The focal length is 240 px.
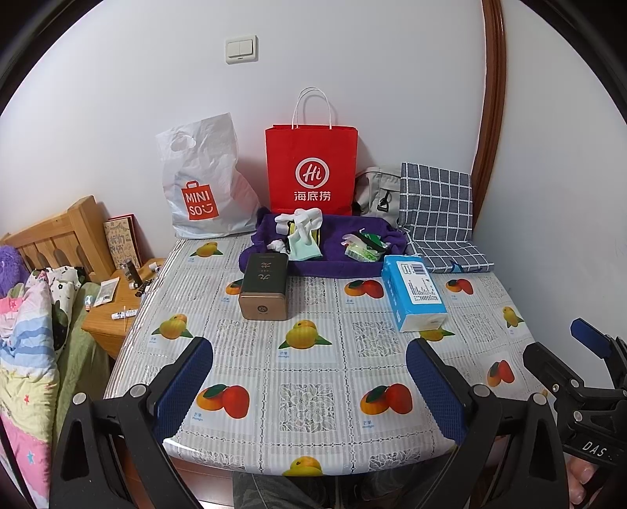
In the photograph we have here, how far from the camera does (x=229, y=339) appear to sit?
0.39 meters

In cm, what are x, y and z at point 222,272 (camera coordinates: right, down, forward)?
(-19.7, 0.0, 52.3)

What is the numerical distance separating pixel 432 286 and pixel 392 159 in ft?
1.52

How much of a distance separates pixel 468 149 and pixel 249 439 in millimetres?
996

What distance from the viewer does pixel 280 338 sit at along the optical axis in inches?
15.82

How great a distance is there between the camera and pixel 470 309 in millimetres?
449

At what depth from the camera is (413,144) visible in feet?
2.10

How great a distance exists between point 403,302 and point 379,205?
1.145 ft

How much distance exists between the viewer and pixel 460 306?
0.46 metres

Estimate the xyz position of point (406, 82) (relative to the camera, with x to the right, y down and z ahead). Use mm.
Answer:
(289, -565, 506)

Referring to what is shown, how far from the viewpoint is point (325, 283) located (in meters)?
0.51

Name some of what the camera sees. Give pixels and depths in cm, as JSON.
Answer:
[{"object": "small bag", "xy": [376, 192], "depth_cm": 63.7}, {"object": "tin", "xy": [263, 286], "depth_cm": 40.6}, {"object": "tissue pack", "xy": [414, 292], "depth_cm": 40.8}, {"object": "tray", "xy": [333, 266], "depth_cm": 50.1}, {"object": "table", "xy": [314, 376], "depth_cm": 34.9}, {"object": "plastic bag", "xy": [204, 184], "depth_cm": 48.9}]

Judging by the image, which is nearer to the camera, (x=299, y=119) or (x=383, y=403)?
(x=383, y=403)

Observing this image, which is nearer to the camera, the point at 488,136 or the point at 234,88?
the point at 234,88

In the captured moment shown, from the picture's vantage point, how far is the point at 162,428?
2.27 inches

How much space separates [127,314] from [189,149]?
54.6 centimetres

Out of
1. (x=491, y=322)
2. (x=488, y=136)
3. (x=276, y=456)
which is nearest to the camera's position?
(x=276, y=456)

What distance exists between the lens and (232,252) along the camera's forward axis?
1.891 ft
